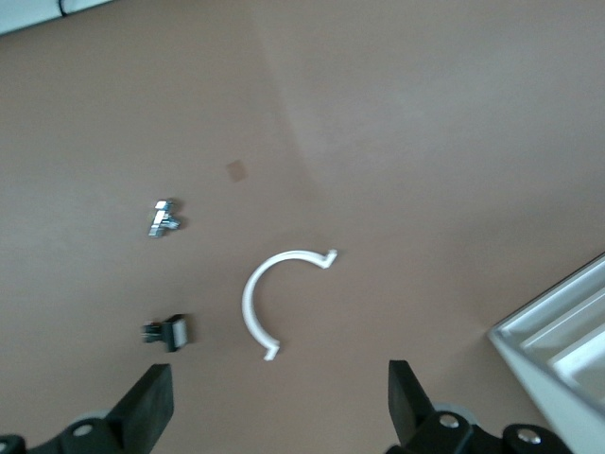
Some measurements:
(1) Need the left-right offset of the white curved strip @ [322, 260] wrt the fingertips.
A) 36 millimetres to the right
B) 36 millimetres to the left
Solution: A) 36 millimetres to the right
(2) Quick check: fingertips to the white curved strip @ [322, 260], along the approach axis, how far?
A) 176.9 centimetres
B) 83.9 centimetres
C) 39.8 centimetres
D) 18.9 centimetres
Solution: C) 39.8 centimetres
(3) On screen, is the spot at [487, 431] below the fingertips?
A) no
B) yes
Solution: B) yes
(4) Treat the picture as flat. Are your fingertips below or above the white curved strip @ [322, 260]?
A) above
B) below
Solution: B) below
